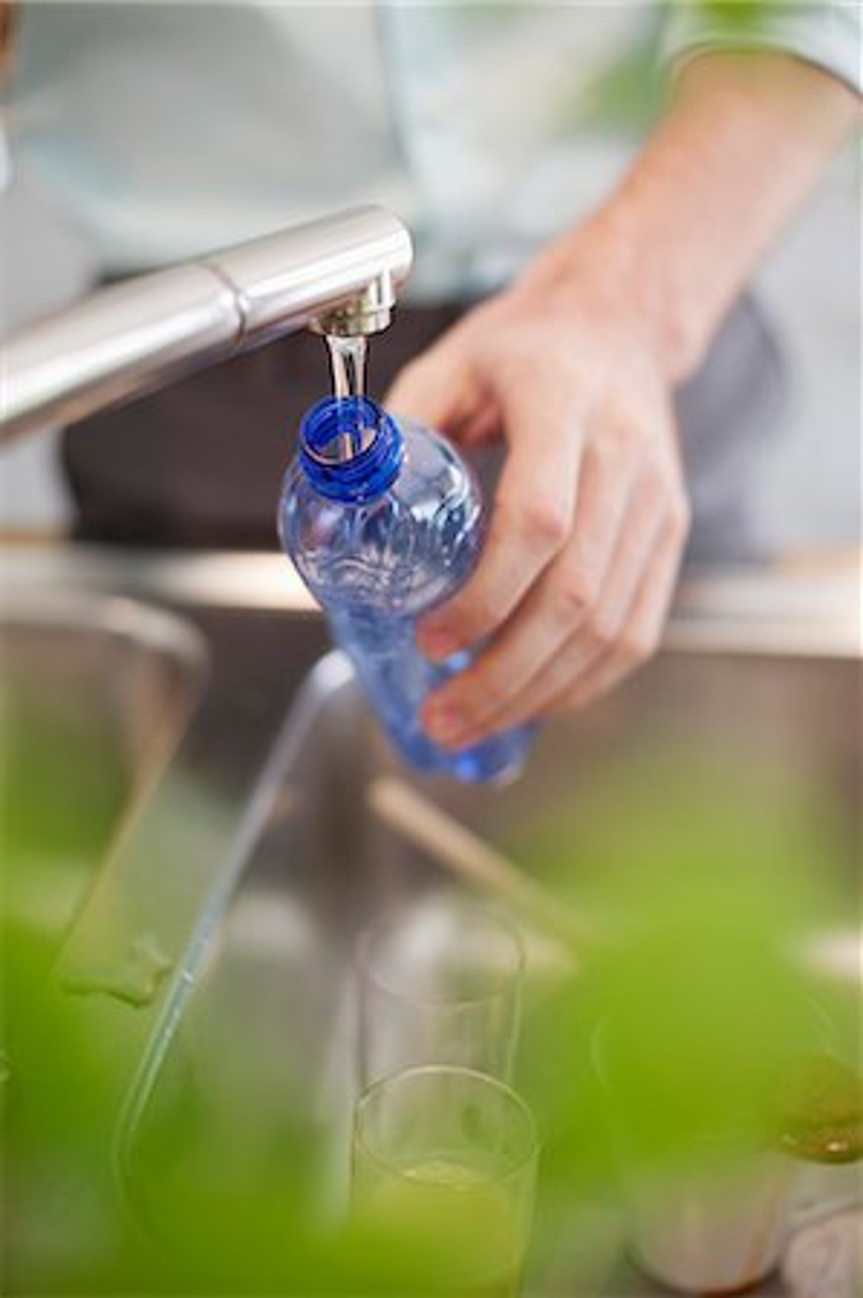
Would the blue plastic water bottle at pixel (391,563) go between two walls 3 cm apart?
A: Yes B: No
B
